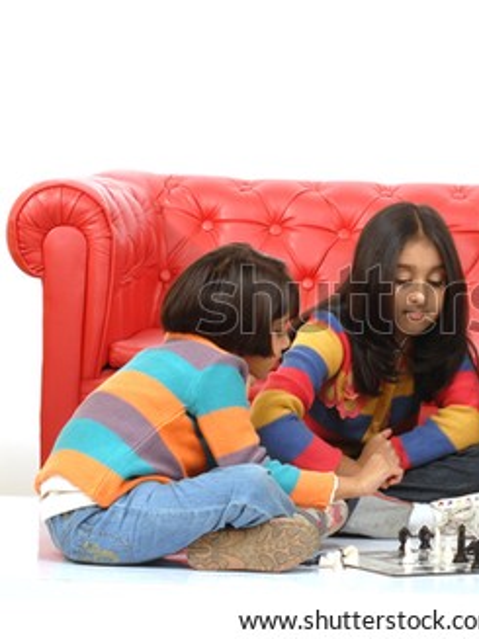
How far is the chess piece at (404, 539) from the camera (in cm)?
330.3
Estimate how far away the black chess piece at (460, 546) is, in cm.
325.6
